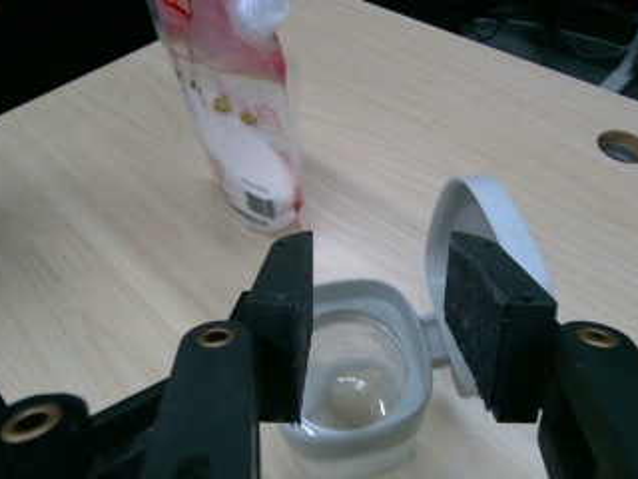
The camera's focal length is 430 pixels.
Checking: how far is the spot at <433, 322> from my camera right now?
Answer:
0.201 m
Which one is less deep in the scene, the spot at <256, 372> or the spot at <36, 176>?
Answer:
the spot at <256, 372>
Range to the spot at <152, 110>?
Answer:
0.491 m
